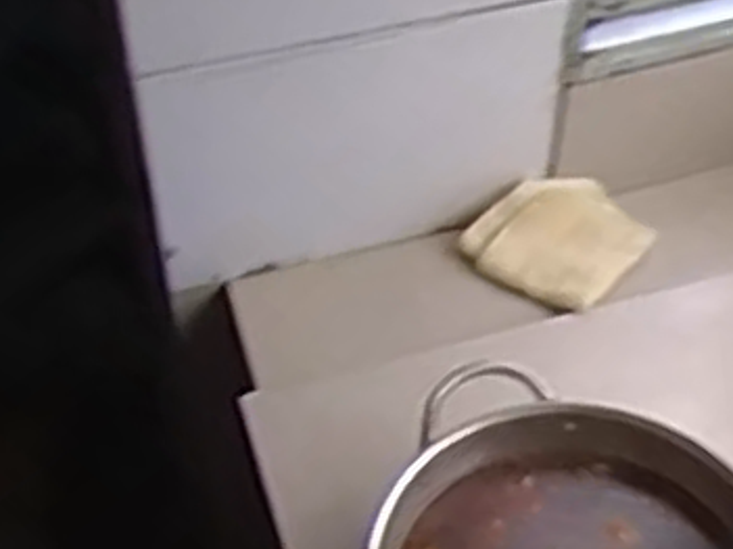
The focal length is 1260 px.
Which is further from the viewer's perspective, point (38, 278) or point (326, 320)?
point (38, 278)

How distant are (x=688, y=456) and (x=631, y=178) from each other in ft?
0.979

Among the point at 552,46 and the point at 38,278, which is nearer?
the point at 552,46

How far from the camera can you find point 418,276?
88.7cm

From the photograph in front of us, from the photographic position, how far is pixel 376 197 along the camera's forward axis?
87.2 cm

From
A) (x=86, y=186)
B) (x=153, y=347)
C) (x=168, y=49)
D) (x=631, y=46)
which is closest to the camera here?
(x=168, y=49)

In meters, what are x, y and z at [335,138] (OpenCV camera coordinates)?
(-0.021, -0.089, 0.822)

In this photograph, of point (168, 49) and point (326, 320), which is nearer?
point (168, 49)

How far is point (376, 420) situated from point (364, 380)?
2.8 cm

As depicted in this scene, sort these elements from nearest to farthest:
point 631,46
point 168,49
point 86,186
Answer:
1. point 168,49
2. point 631,46
3. point 86,186

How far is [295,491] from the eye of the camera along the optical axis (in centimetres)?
78.5

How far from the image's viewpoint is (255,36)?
780mm

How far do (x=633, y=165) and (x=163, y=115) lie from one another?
378 millimetres

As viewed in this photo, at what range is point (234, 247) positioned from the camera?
867 millimetres

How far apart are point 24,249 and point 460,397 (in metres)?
0.792

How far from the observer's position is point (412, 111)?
0.827 meters

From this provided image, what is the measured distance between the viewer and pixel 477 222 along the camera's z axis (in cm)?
89.9

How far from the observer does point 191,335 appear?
1514mm

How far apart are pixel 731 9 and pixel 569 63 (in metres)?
0.137

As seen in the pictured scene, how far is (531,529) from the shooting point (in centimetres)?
71.5

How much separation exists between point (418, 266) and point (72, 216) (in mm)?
576

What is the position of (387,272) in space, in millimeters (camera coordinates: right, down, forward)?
(15, -2, 893)

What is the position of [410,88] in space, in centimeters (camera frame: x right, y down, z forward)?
(2.8, -12.0, 81.1)
